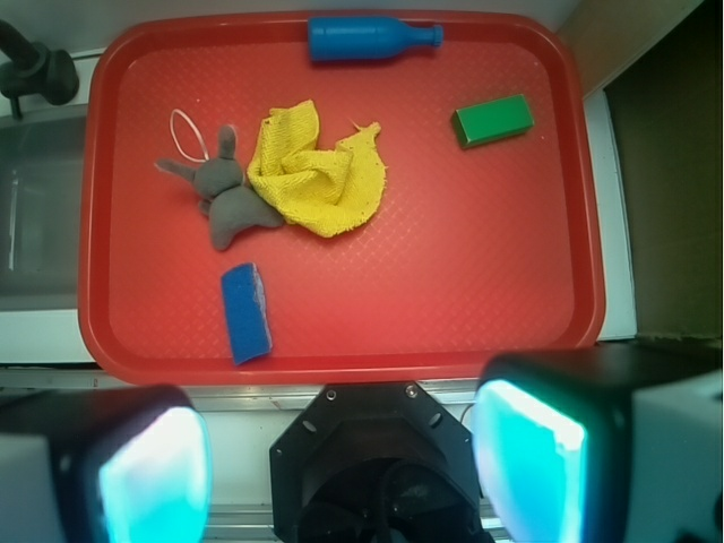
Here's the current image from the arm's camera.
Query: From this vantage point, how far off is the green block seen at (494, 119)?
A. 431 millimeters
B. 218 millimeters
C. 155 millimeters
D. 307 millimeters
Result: D.
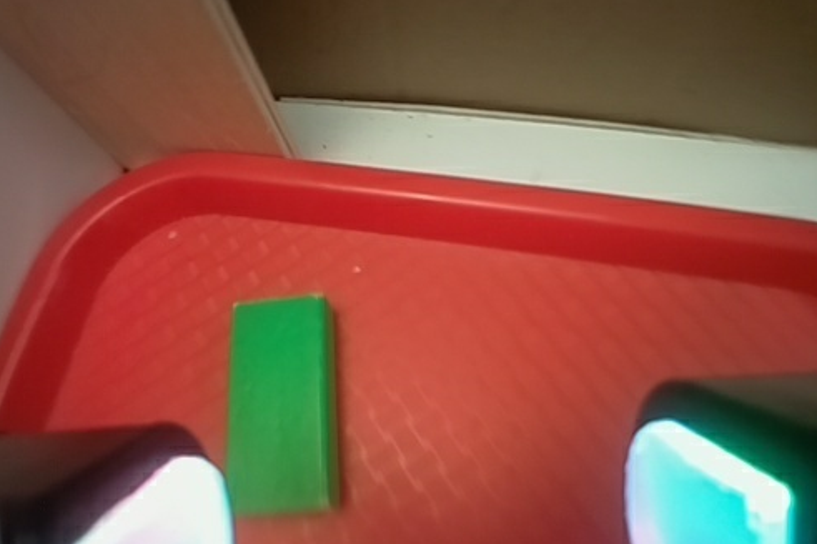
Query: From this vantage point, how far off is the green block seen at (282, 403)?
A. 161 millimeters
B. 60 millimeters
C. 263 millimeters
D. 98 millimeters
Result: A.
